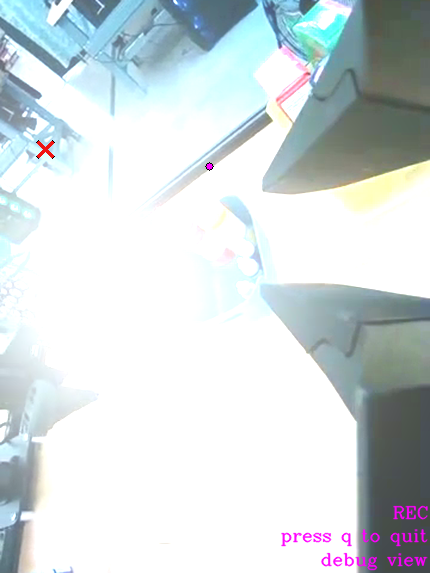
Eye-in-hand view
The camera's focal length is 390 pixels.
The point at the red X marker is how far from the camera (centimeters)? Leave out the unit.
343.7
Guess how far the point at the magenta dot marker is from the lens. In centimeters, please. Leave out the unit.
61.3
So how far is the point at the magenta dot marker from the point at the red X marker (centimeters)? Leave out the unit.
337.3
